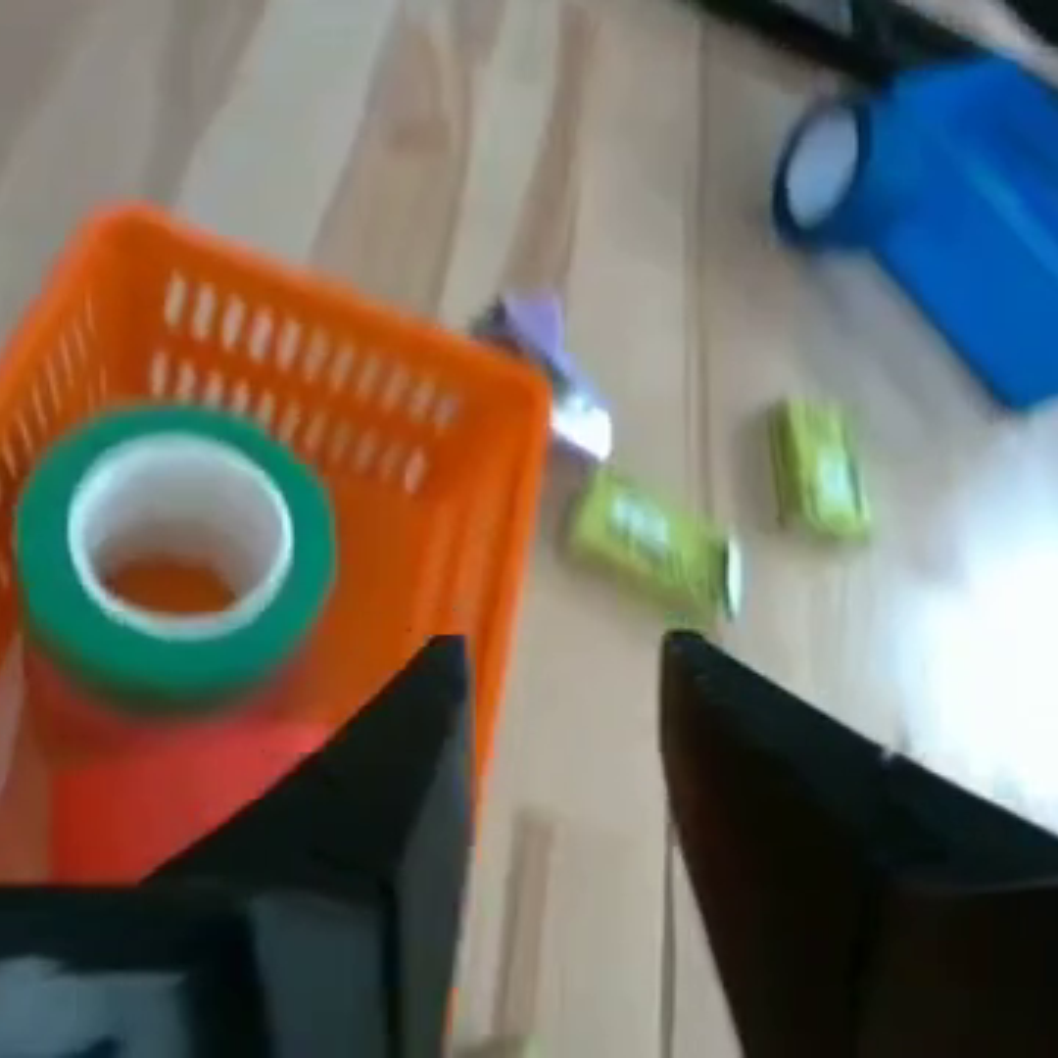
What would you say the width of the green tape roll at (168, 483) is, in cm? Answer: 5.8 cm wide.
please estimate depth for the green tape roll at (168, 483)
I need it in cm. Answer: 19.6 cm or so.
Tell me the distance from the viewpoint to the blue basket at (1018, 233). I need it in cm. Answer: Looks like 36.9 cm.
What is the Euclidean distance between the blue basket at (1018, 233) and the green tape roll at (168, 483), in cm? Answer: The distance is about 33.7 cm.
